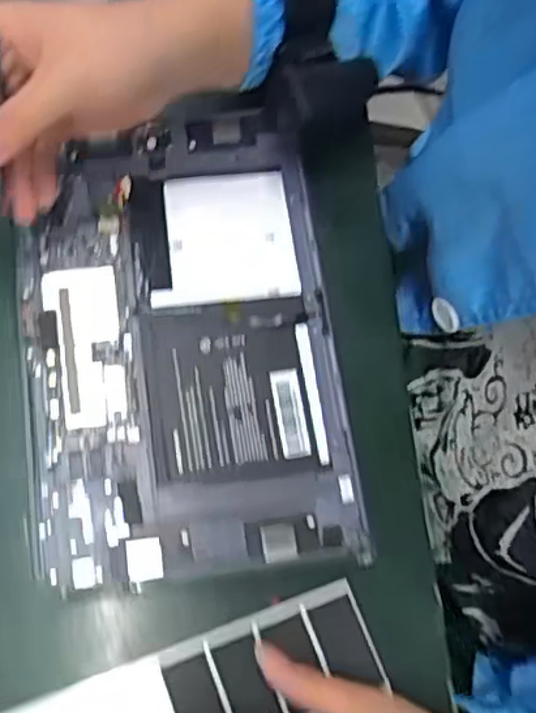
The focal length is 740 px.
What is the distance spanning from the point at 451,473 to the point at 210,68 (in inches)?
9.81

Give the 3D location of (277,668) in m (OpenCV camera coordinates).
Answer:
(0.003, 0.153, 0.364)

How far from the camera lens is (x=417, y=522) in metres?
0.437

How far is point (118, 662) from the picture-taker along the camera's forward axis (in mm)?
368

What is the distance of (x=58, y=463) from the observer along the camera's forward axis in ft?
1.198

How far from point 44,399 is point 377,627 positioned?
0.712ft

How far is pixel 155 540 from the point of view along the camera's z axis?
364 millimetres

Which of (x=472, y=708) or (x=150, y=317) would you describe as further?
(x=472, y=708)

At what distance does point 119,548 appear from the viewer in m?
0.359

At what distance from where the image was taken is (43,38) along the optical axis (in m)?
0.332

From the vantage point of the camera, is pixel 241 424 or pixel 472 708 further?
pixel 472 708

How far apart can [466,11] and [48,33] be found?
0.194 metres

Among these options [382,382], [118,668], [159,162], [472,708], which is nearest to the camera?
[118,668]

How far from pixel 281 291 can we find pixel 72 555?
0.581ft

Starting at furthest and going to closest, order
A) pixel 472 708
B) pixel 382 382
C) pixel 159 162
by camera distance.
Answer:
pixel 472 708 → pixel 382 382 → pixel 159 162

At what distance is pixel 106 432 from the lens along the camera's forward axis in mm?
373

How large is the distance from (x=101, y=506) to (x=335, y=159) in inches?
9.52

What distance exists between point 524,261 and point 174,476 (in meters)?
0.192

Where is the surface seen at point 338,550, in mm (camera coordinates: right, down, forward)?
(33, 96, 372)

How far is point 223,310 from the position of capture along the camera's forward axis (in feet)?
1.317

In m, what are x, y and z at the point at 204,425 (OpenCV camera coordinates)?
(-0.035, 0.036, 0.384)

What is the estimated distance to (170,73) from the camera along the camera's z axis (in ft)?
1.198

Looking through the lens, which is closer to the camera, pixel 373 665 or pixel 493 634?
pixel 373 665
